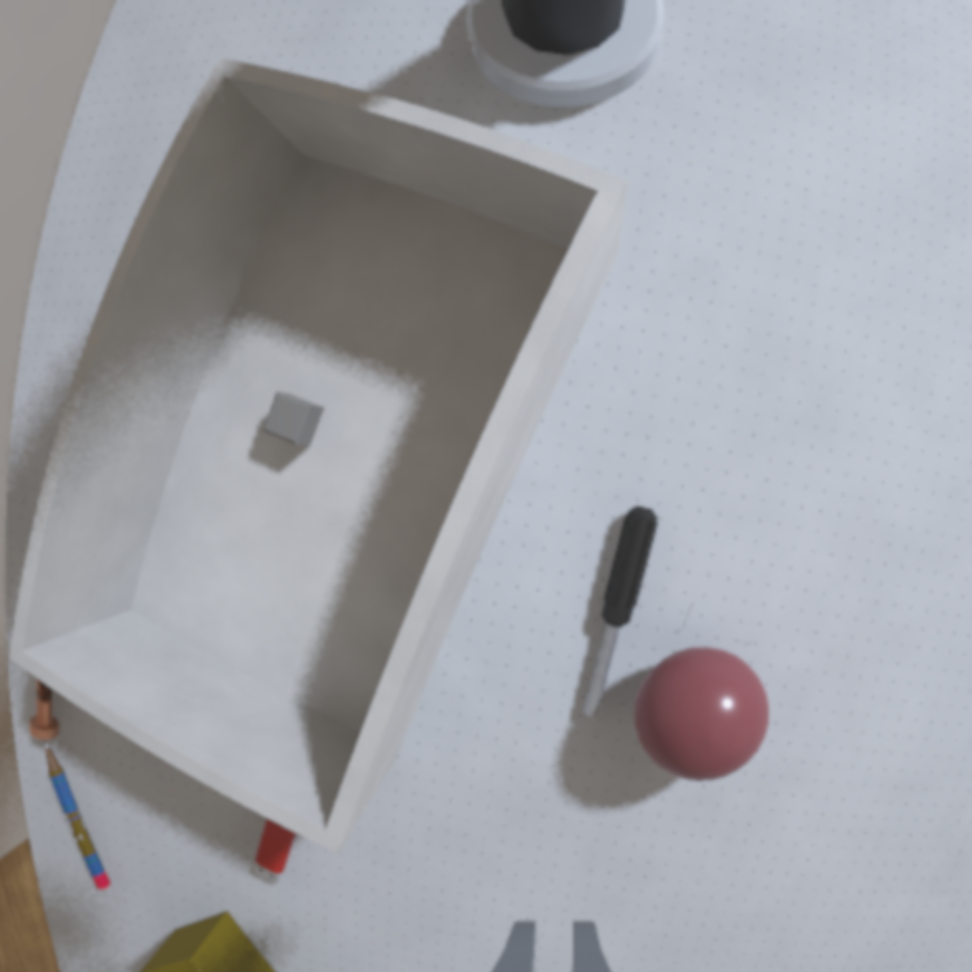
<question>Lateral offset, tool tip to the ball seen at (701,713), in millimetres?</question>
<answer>right by 51</answer>
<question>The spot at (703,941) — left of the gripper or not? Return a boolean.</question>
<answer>false</answer>
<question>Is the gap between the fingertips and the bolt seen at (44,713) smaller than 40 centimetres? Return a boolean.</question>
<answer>true</answer>
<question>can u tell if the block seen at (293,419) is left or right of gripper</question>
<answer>left</answer>
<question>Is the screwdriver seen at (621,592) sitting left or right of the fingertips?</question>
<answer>right</answer>
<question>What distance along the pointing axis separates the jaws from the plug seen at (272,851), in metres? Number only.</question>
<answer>0.160</answer>
